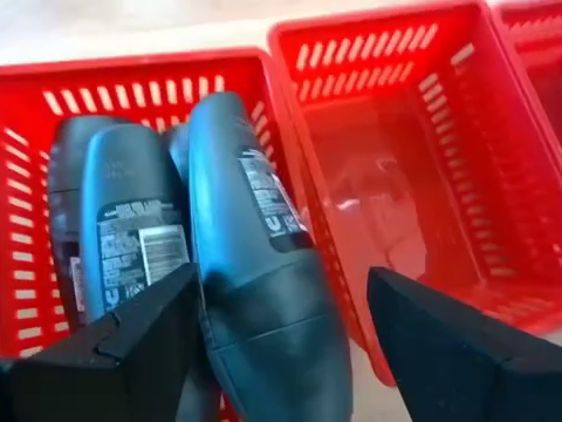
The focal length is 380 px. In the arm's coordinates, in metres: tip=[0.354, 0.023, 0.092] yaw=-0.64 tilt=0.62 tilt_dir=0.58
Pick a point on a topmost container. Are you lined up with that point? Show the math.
Topmost container: at (259, 270)
Where the gripper would land if it went straight down: (278, 282)
Error right in the picture ≈ -0.005 m
Error up in the picture ≈ 0.004 m
Picture right, in the arm's axes = (cos(yaw), sin(yaw)) = (cos(-0.64), sin(-0.64)) = (0.802, -0.597)
Picture up, in the arm's axes = (-sin(yaw), cos(yaw)) = (0.597, 0.802)
Move = error right × picture right + error up × picture up = -0.005 × (0.802, -0.597) + 0.004 × (0.597, 0.802) = (-0.002, 0.006) m
Target = tip + move = (0.354, 0.023) + (-0.002, 0.006) = (0.352, 0.029) m
Distance to move = √((-0.002)² + 0.006²) = 0.006 m
Lined up (within 0.02 m)? 0.006 < 0.02, so yes
